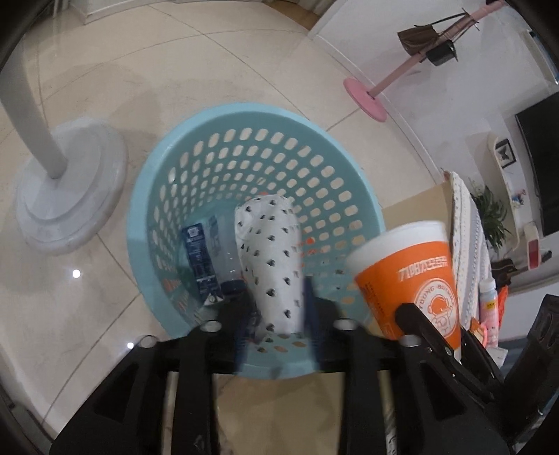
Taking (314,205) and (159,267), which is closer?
(159,267)

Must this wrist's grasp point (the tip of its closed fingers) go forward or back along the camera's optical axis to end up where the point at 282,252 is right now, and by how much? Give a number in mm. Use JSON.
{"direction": "back", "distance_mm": 19}

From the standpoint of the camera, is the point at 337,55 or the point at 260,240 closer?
the point at 260,240

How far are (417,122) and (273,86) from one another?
1.110 metres

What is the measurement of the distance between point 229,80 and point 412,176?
3.649ft

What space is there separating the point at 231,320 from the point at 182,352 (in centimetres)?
2.6

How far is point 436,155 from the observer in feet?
3.981

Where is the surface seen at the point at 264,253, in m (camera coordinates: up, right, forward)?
(-0.011, -0.008, 0.111)

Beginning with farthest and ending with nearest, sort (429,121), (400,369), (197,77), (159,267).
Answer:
(429,121) → (197,77) → (159,267) → (400,369)

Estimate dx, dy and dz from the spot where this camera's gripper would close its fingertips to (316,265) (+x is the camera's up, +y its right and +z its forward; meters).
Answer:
(-0.015, 0.055, 0.191)

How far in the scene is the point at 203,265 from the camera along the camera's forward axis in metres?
0.333

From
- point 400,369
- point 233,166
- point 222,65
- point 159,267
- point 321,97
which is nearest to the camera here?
point 400,369

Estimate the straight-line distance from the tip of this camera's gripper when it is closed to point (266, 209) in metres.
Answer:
0.049

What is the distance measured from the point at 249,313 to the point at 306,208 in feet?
0.829

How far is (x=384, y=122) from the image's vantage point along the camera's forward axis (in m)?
1.137

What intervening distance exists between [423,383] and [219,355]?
2.82 inches

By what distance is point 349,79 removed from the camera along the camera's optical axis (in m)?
1.069

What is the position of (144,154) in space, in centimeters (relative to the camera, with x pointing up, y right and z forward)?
(19.7, -34.5, 44.4)

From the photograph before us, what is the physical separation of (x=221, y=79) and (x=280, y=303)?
0.818 meters

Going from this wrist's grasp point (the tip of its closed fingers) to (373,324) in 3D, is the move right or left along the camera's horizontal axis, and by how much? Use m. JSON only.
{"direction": "right", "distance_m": 0.101}

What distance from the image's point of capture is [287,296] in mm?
100

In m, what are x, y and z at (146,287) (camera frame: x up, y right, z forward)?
(-0.037, -0.088, 0.120)

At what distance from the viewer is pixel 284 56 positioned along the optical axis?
0.859 m

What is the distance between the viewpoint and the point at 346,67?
117.0cm

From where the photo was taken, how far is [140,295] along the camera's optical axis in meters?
0.374

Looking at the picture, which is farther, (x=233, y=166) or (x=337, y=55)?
(x=337, y=55)

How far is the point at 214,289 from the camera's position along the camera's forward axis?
1.084ft
